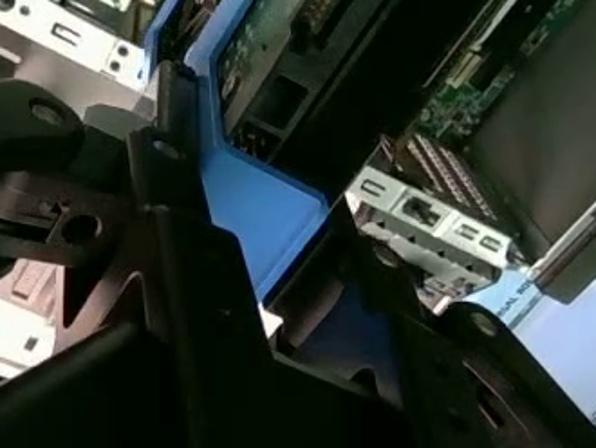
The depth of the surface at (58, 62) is 436 millimeters.
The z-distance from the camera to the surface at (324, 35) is 132 millimeters.
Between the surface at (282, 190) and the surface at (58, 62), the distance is 352 millimeters.
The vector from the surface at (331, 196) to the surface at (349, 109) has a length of 18 millimeters.
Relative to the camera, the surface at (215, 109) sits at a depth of 144 millimeters.
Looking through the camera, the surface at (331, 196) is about 143 millimeters away.
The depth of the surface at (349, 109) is 137 millimeters.
